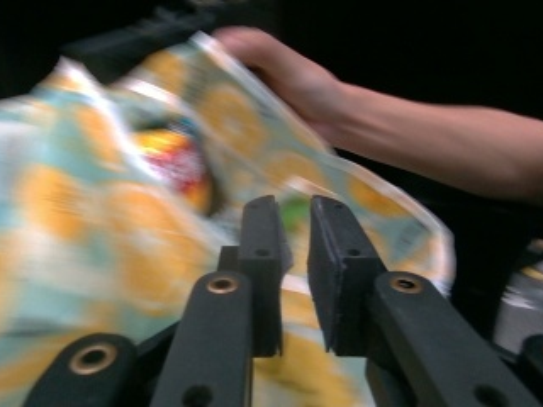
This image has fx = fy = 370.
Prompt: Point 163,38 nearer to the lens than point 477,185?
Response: yes

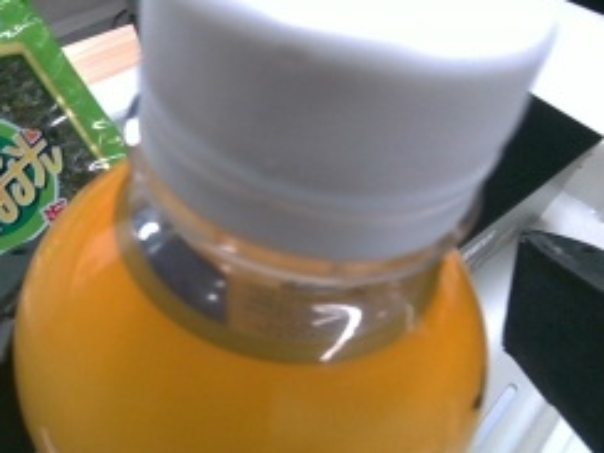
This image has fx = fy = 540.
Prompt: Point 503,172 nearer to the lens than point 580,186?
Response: yes

